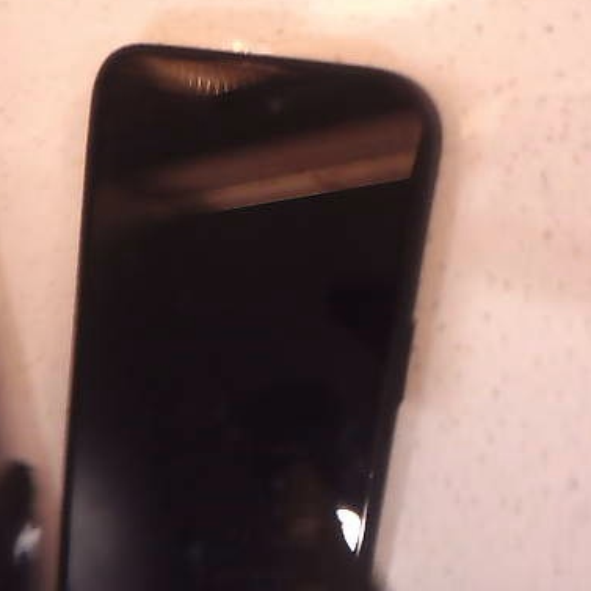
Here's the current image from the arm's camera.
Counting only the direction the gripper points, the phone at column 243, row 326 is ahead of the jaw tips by 5.6 centimeters.
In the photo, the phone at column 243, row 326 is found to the right of the gripper.
